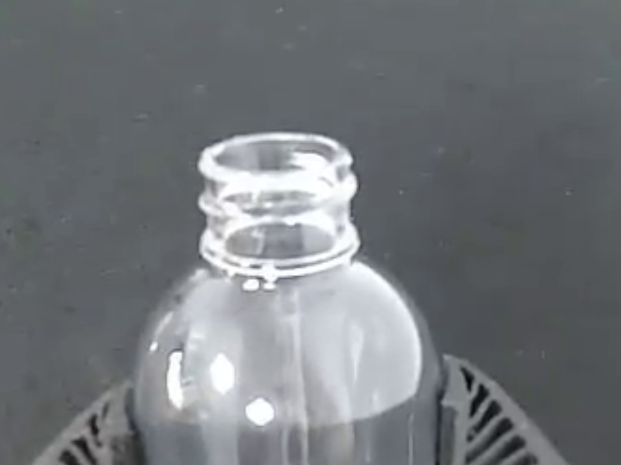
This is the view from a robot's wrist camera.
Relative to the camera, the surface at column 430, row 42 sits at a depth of 0.314 m.
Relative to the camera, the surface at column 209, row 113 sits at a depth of 0.308 m.
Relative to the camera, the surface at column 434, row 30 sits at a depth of 0.316 m.
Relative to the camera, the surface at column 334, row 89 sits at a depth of 0.309 m.
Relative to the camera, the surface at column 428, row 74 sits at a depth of 0.308 m.
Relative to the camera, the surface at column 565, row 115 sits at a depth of 0.295 m.
